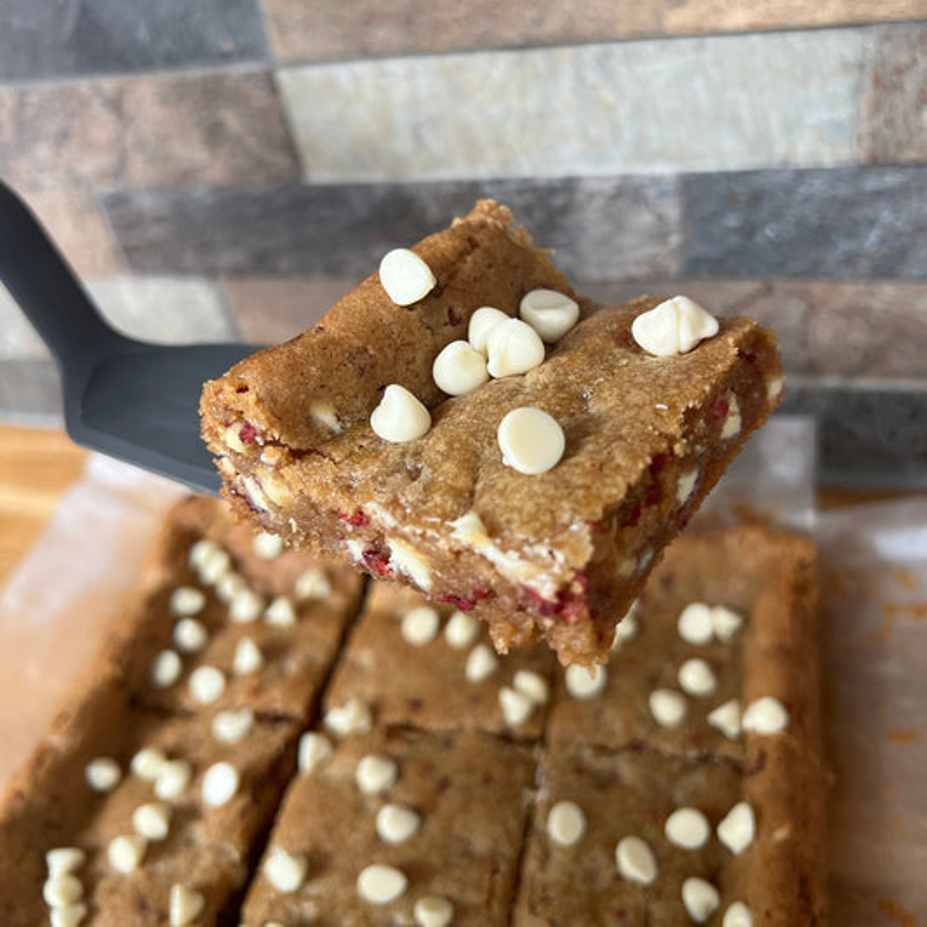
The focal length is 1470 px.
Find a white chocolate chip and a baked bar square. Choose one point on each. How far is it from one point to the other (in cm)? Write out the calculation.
White chocolate chip: pixel (673, 327), depth ~ 22.8 cm
Baked bar square: pixel (463, 453), depth ~ 22.4 cm
Offset in the image plane ~ 3.8 cm
Depth offset = 22.8 - 22.4 = 0.4 cm
Straight-line distance = sqrt(offset in the image plane**2 + depth offset**2) = sqrt(3.8**2 + 0.4**2) = 3.8 cm
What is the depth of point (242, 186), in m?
0.337
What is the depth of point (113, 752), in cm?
30.4
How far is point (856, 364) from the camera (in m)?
0.320
